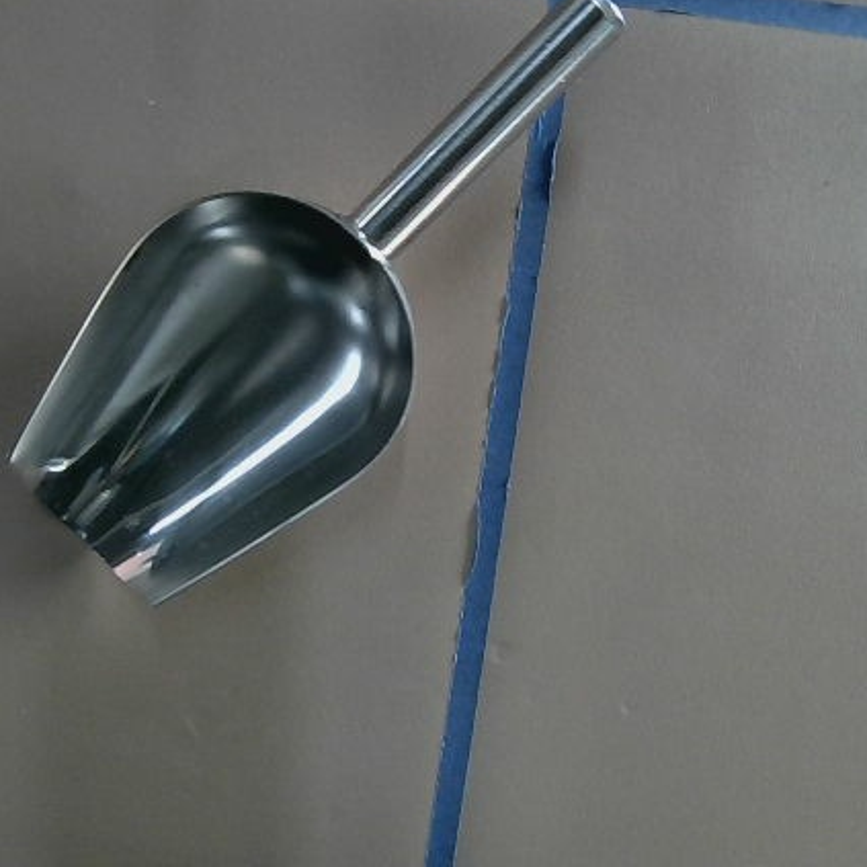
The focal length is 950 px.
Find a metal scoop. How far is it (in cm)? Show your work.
Pixel: (234, 380)
Edges: (77, 530), (607, 0)
Span in the image = √((607 − 77)² + (530 − 0)²) = 750 px
True span ≈ 23.7 cm
Distance = focal length × true span ÷ span in the image = 950 × 23.7 ÷ 750 = 30.0 cm
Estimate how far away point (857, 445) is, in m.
0.325
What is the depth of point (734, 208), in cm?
32.0
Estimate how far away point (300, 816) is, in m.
0.339
